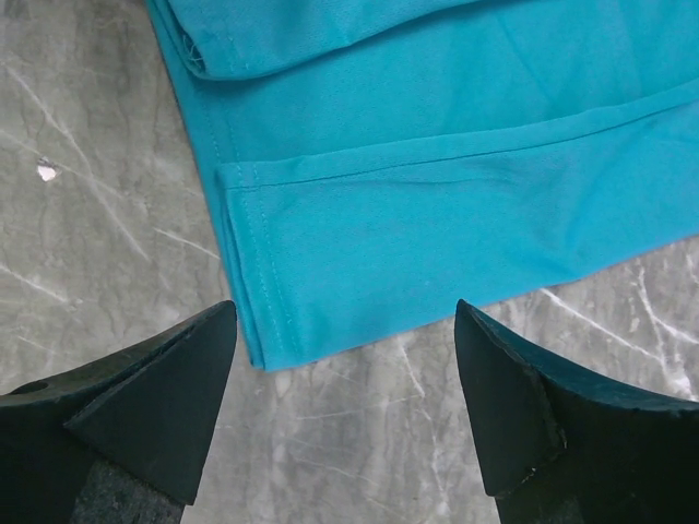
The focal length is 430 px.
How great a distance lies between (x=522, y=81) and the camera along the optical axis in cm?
21.4

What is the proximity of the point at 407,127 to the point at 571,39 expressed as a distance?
9.7 cm

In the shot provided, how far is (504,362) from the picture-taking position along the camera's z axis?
97mm

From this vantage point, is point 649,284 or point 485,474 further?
point 649,284

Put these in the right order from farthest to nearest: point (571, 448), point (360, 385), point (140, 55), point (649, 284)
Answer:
point (649, 284), point (360, 385), point (140, 55), point (571, 448)

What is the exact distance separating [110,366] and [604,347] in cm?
25.5

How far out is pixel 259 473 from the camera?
221 millimetres

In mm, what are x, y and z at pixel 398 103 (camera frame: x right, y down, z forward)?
(19, -75, 205)

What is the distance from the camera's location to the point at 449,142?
8.27 inches

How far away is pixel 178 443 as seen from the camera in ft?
0.341

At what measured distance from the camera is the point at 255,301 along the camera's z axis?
203 millimetres

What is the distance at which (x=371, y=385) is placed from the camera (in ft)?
0.741

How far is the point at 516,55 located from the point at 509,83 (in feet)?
0.046

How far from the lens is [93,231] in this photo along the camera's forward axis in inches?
7.49

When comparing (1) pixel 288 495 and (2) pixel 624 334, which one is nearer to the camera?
(1) pixel 288 495

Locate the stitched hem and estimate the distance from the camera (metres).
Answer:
[421, 157], 0.209 metres

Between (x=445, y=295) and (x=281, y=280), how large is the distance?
84mm

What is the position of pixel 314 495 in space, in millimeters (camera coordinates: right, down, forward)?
(-24, 126, 229)
